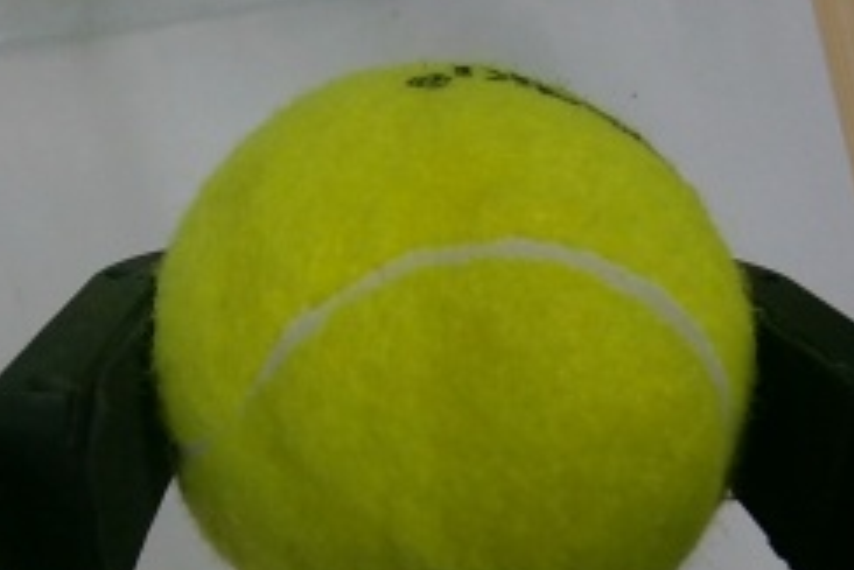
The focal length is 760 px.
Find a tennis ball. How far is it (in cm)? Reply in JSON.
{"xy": [456, 312], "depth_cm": 6.4}
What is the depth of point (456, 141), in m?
0.070
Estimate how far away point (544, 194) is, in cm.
6.7
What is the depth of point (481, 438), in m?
0.063
